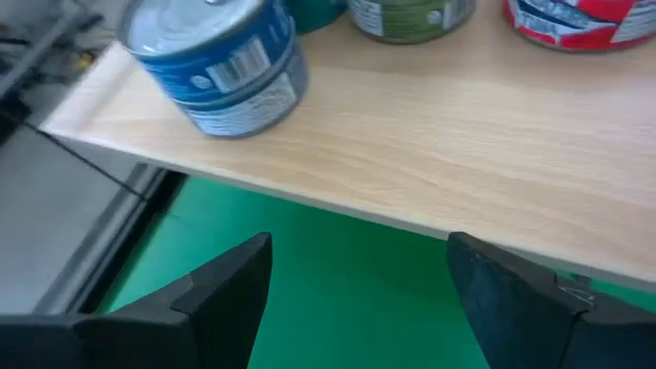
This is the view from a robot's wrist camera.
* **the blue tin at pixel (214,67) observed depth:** 15 centimetres.
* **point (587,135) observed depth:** 15 centimetres.
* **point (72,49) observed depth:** 222 centimetres.
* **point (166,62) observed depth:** 15 centimetres.
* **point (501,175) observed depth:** 15 centimetres.
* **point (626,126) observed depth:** 15 centimetres.
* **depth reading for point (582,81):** 17 centimetres.
